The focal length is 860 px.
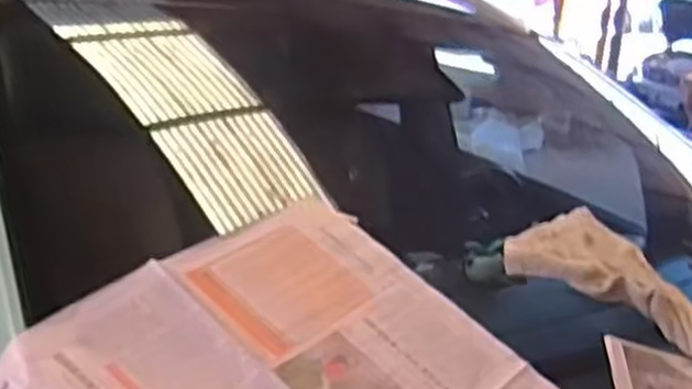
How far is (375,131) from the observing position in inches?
114.30

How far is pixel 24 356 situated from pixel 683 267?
137.6 cm

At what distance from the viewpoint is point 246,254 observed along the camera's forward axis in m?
1.110

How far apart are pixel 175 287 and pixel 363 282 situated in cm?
23.4

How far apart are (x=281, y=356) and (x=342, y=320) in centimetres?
10.5

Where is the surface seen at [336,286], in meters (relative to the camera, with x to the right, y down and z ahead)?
(-0.011, 0.119, 1.109)

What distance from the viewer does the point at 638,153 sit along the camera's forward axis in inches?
82.16

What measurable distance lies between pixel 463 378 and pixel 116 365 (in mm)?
400

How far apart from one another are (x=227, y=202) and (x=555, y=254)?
60.91 inches

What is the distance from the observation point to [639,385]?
3.635ft

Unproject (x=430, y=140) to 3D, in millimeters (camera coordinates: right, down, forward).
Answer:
(275, -171, 2767)

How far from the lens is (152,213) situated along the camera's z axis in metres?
2.271

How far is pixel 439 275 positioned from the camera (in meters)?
1.447

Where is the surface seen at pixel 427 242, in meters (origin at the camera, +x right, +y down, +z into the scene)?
(0.272, 0.160, 2.839)

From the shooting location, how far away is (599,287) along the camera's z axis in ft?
4.018

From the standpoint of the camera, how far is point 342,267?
113.5 centimetres

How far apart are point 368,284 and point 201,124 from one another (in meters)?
1.897

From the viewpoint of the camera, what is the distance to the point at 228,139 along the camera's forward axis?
290.7cm
